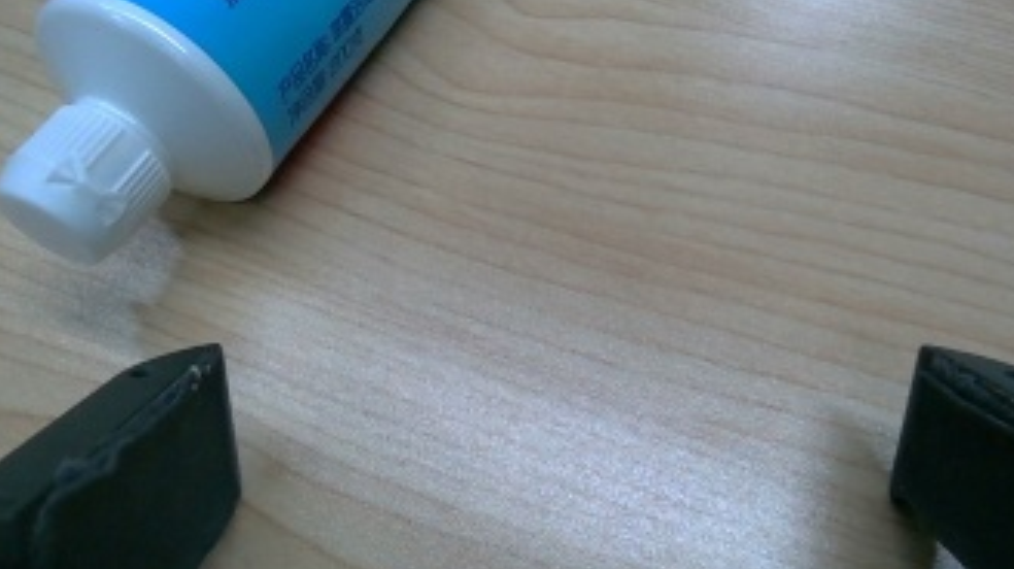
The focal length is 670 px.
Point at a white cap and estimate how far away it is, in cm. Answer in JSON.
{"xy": [81, 187], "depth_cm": 9.0}
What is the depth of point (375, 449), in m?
0.10
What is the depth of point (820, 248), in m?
0.12
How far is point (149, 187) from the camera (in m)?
0.10
